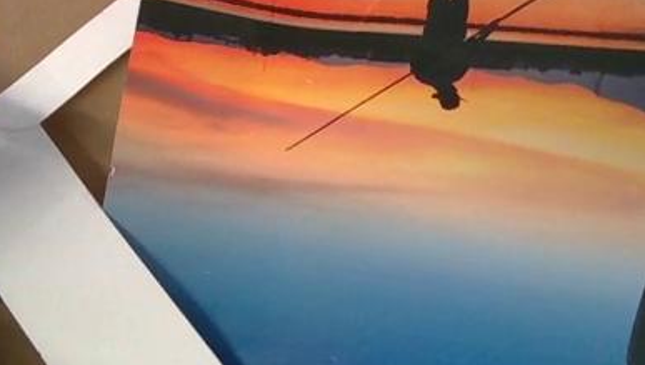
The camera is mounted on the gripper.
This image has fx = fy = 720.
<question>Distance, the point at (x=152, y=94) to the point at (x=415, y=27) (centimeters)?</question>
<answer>10.9 cm.</answer>
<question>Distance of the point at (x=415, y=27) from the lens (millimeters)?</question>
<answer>275 mm.</answer>
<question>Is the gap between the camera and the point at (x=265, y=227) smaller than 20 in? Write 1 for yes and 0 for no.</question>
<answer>1</answer>
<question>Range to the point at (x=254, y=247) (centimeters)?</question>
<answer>27.1 cm.</answer>
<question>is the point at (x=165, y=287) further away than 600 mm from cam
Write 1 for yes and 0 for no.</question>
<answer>0</answer>
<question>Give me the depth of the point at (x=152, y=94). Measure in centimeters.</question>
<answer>28.8 cm.</answer>
